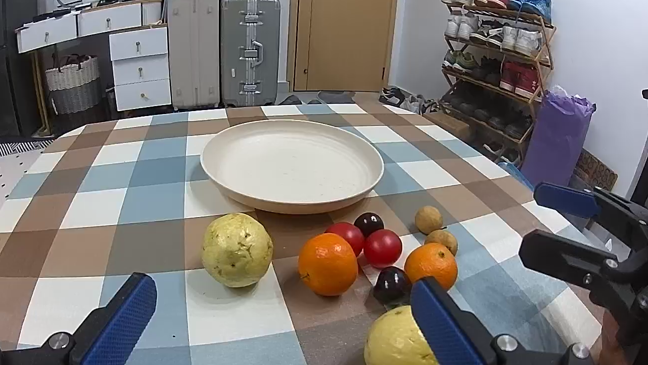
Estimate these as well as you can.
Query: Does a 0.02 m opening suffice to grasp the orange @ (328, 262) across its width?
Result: no
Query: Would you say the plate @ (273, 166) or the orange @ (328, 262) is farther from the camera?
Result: the plate
